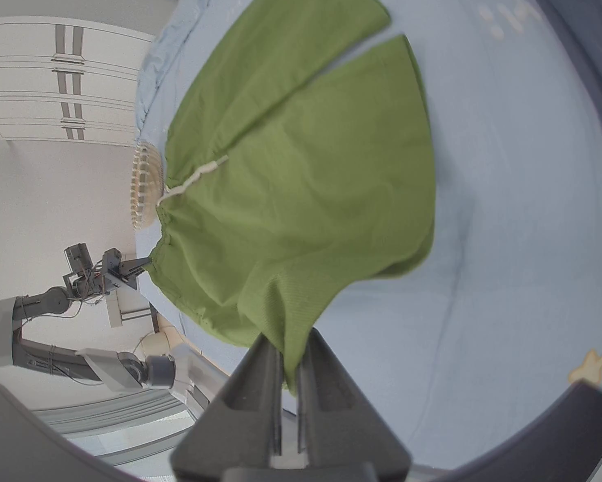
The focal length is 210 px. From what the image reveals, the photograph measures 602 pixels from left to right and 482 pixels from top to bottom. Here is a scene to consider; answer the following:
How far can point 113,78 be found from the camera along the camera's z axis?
2.887 feet

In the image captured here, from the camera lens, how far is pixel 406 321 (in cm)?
14.4

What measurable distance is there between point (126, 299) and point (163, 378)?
3.37m

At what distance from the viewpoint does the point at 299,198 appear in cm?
17.8

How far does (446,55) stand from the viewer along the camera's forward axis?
9.7 cm

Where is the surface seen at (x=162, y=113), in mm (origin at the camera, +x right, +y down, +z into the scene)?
(-468, -427, 555)

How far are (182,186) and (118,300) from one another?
3.56 metres

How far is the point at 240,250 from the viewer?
24.0cm

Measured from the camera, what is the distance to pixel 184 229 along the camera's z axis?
1.057 feet

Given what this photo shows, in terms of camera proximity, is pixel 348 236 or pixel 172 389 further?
pixel 172 389

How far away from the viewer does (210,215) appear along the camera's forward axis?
0.927 ft

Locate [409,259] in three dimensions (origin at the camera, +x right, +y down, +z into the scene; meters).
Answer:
(0.068, 0.013, 0.127)

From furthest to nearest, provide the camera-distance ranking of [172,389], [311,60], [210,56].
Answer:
[172,389] → [210,56] → [311,60]

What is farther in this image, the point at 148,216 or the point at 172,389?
the point at 148,216

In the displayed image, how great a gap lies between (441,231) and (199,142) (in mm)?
356

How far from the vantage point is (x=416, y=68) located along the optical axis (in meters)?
0.11

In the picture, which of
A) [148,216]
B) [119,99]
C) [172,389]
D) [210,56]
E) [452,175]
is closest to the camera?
[452,175]

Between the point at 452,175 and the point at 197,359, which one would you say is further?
the point at 197,359

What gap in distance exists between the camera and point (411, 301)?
141 millimetres

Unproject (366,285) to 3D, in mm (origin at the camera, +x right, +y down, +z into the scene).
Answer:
(52, 35, 163)

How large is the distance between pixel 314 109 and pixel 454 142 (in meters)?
0.11

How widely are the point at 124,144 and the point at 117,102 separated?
2.709ft

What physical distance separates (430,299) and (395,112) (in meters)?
0.13
